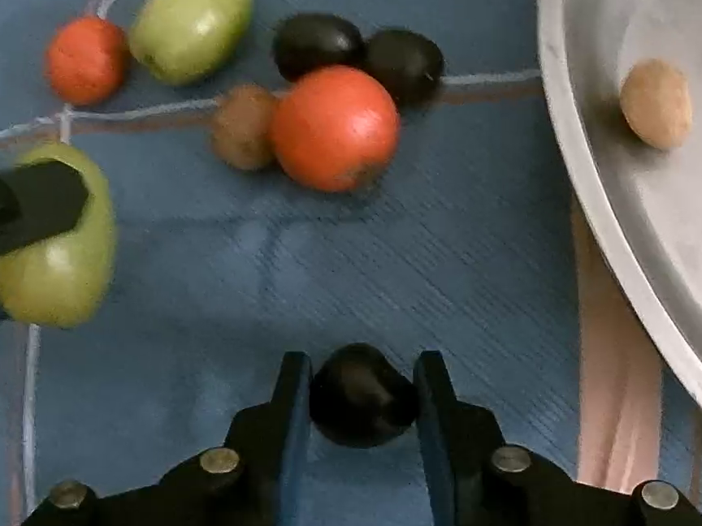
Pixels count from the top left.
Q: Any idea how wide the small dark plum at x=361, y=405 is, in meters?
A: about 0.026m
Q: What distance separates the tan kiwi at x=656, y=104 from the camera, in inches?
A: about 4.8in
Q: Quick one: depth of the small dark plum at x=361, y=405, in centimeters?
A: about 11.4cm
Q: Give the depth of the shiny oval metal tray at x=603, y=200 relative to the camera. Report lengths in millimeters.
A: about 106mm
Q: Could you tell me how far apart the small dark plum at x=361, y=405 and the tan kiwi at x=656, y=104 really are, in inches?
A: about 4.6in
